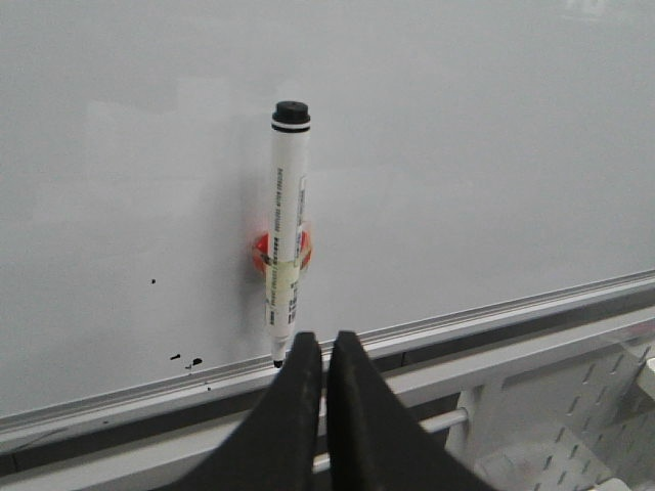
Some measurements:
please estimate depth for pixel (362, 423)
77mm
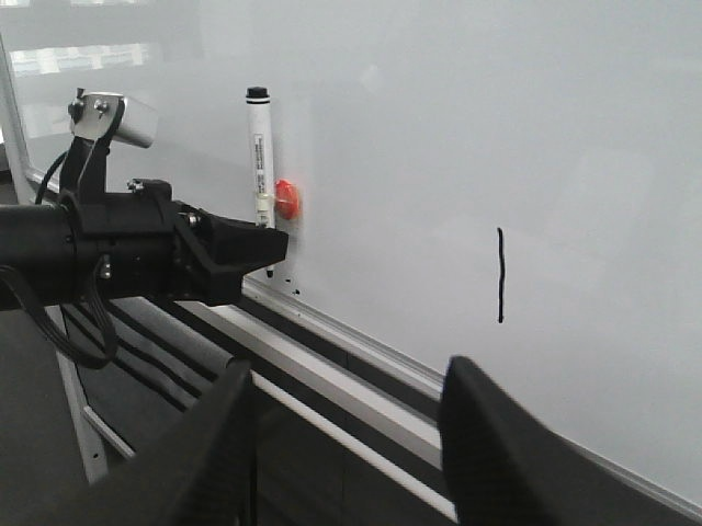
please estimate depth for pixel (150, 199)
313mm
